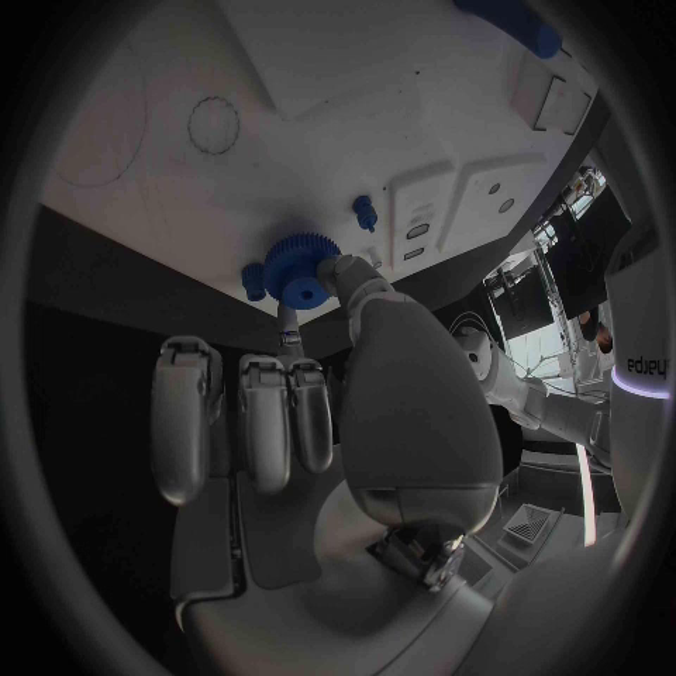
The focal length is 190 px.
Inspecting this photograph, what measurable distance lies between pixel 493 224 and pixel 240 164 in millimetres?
278

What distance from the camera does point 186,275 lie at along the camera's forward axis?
0.120 metres

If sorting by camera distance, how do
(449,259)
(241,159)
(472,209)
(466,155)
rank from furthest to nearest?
(449,259)
(472,209)
(466,155)
(241,159)

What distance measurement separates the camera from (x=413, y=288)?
0.323 m

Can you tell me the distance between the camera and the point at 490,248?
0.262 metres

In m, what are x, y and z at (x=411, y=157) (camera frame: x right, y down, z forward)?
(0.051, -0.094, 0.096)

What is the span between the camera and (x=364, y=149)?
8.7 cm

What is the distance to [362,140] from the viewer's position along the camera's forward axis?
0.081 metres

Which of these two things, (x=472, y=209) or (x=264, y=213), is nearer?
(x=264, y=213)

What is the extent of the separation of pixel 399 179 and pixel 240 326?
22.6 centimetres

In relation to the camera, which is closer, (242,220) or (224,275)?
(242,220)

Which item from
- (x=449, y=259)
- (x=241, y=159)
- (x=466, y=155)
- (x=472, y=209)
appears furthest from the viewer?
(x=449, y=259)

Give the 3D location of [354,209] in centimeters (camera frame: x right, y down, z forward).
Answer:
(1.5, -7.4, 12.5)

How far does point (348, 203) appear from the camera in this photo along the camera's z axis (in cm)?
12.2

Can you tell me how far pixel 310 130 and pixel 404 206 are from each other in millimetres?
86

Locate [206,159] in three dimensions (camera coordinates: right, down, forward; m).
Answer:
(-0.060, -0.067, 0.063)

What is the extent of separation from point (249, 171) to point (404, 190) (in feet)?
0.329

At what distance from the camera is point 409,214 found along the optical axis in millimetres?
136

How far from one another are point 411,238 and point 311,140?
12.8cm

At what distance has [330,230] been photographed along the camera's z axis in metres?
0.140

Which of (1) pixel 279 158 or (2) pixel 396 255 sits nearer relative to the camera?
(1) pixel 279 158

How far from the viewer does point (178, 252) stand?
0.098 metres

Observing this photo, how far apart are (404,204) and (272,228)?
9.9 centimetres
